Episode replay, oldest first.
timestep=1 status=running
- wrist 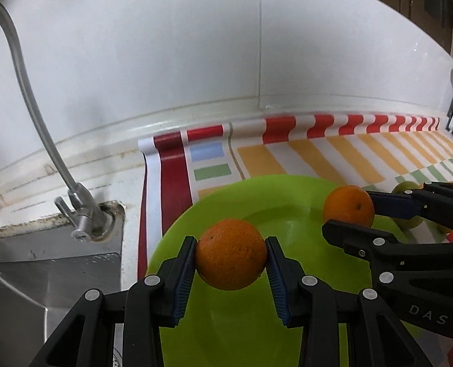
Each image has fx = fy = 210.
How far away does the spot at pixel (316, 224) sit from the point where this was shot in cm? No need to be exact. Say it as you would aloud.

Seventeen centimetres.

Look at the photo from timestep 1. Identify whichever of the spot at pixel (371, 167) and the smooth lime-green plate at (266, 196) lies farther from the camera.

The spot at pixel (371, 167).

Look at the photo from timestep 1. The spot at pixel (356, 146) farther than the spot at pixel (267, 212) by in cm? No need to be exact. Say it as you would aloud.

Nine centimetres.

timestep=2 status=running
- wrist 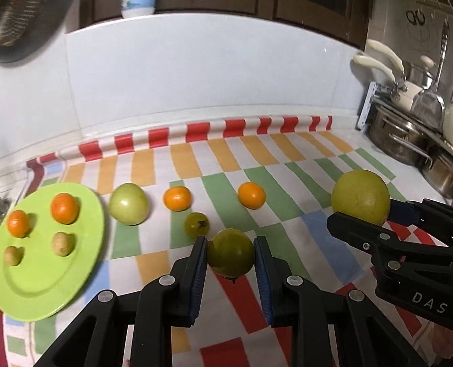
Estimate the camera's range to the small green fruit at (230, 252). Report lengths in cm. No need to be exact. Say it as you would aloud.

Ten centimetres.

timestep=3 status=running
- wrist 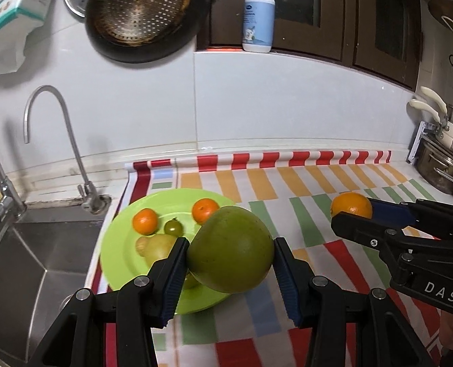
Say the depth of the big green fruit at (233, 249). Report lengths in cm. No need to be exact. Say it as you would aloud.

Nine centimetres.

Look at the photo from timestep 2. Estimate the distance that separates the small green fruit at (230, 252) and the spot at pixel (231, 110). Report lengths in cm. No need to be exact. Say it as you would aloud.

Thirty-five centimetres.

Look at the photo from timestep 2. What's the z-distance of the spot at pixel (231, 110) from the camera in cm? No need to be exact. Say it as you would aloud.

Forty centimetres.

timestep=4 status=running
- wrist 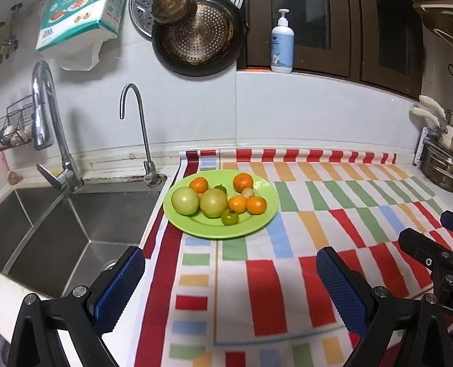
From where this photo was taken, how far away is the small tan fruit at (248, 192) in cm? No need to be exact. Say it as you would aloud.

Thirty-nine centimetres.

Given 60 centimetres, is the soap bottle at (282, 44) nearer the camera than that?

Yes.

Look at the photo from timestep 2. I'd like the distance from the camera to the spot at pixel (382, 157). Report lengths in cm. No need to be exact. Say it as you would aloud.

Forty-three centimetres.

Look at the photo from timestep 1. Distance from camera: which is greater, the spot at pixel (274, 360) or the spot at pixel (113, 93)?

The spot at pixel (113, 93).

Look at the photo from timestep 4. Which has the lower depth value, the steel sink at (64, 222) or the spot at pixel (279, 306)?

The spot at pixel (279, 306).

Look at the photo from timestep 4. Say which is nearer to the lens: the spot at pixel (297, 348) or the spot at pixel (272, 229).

The spot at pixel (297, 348).

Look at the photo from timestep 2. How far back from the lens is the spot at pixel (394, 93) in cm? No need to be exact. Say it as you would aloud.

Forty centimetres.

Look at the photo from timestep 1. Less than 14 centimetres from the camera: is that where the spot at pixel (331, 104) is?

No.

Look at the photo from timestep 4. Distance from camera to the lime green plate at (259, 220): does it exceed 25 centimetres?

Yes.

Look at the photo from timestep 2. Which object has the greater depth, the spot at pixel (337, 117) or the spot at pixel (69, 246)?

The spot at pixel (337, 117).

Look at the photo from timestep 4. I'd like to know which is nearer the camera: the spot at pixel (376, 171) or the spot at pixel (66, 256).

The spot at pixel (66, 256).

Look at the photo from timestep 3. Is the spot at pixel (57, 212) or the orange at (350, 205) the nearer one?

The orange at (350, 205).

